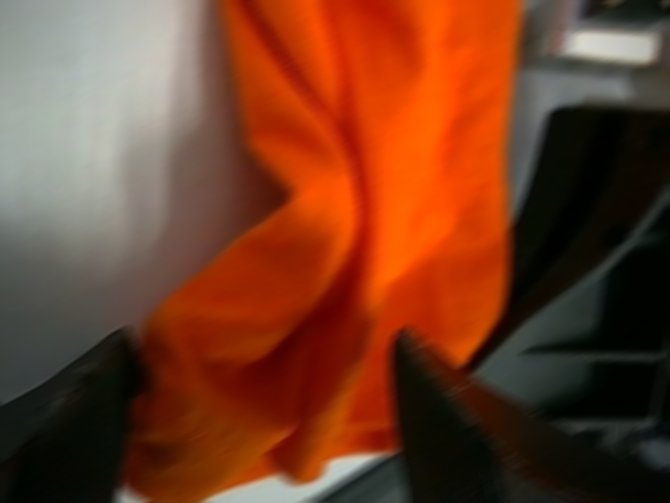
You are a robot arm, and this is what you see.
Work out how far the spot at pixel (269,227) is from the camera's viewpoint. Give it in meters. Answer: 0.156
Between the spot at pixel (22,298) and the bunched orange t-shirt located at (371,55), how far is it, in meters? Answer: 0.091
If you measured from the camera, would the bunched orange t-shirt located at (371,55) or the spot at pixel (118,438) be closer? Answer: spot at pixel (118,438)
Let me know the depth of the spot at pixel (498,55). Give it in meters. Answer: 0.195
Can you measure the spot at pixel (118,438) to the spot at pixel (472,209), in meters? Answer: 0.114
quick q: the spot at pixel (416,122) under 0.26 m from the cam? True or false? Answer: true
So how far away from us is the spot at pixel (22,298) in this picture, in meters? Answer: 0.129
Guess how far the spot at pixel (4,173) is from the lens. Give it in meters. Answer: 0.121
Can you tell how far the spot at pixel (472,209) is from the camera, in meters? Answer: 0.200
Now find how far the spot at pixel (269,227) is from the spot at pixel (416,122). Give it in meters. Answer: 0.044
